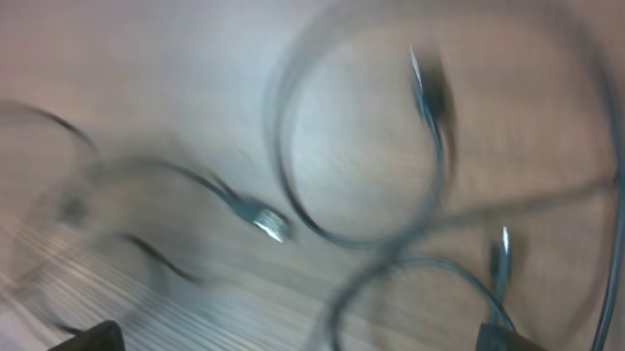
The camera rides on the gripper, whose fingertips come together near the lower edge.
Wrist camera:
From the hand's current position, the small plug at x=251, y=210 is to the left.
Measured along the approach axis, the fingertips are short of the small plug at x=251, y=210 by 148 millimetres.
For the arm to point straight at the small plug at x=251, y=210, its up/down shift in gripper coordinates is 33 millimetres down.
